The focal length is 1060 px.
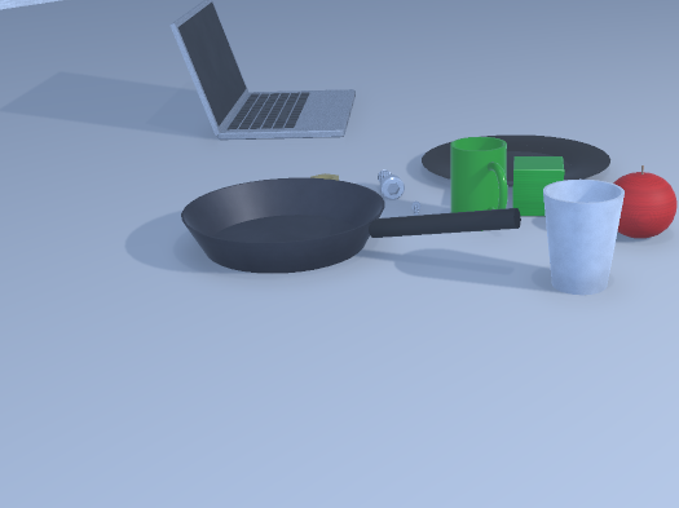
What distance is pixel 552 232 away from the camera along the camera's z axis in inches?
42.22

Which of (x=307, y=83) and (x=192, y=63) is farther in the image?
(x=307, y=83)

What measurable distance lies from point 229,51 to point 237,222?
722 mm

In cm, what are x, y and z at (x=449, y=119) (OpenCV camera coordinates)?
(18.6, -22.8, 179.4)

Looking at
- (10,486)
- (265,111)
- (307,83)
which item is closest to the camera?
(10,486)

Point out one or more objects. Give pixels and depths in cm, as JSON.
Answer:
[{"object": "mug", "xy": [479, 173], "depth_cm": 124.8}, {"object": "bolt", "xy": [391, 185], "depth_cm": 139.9}, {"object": "block", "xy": [534, 181], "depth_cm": 129.7}, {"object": "pan", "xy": [311, 219], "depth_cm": 133.0}]

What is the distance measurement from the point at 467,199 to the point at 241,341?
1.254 feet

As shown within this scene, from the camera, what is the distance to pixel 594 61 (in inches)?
86.69

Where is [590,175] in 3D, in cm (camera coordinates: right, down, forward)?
(33.5, -10.5, 141.7)

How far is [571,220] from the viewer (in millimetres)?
1049

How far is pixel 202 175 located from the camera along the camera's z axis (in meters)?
1.547

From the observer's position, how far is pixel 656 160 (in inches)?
59.66

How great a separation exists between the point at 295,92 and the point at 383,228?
86.4 cm

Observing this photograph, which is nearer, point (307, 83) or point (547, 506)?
point (547, 506)

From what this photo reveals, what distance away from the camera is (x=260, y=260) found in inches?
45.65

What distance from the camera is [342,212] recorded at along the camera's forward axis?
4.340ft

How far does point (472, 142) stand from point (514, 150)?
29.7cm

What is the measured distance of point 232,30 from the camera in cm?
279.4
